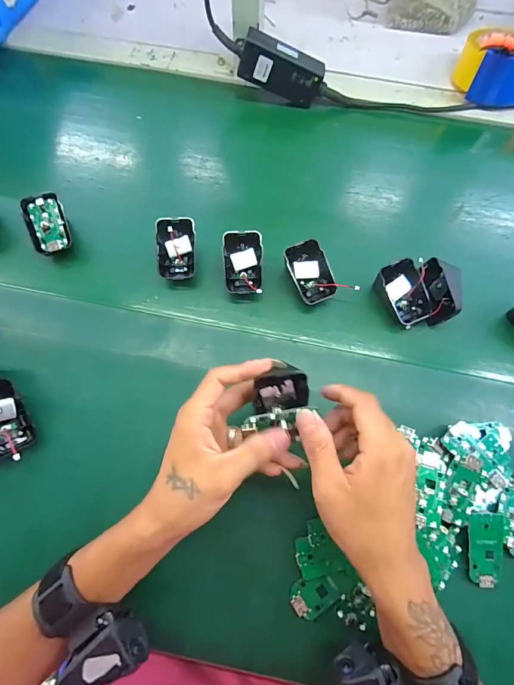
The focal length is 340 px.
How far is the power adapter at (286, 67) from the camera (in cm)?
47.3
